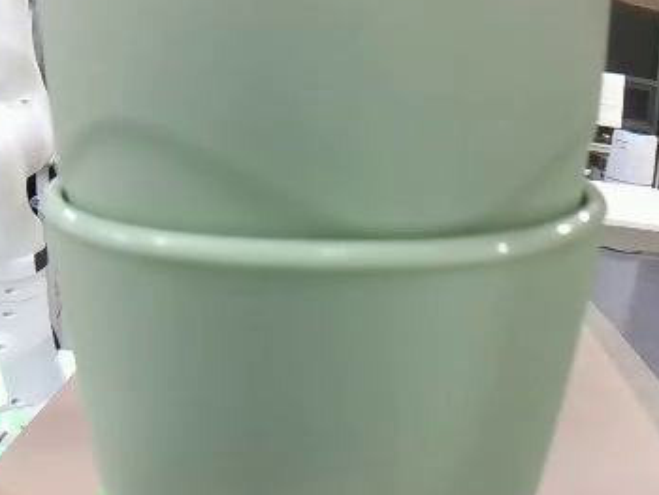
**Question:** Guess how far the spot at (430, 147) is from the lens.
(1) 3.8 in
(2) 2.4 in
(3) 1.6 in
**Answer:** 2

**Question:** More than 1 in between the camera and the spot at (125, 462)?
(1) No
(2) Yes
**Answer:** 2

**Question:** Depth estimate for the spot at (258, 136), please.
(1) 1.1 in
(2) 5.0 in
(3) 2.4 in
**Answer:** 3

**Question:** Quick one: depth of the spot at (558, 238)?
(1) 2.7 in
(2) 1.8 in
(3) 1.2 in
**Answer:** 1

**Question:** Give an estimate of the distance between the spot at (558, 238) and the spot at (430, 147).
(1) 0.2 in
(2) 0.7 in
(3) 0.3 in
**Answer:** 2

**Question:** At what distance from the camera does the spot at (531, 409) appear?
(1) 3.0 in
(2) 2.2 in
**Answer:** 1

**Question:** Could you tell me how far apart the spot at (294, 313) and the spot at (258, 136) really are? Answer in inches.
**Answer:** 0.7 in.

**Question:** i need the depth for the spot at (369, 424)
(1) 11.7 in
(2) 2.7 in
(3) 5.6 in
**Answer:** 2

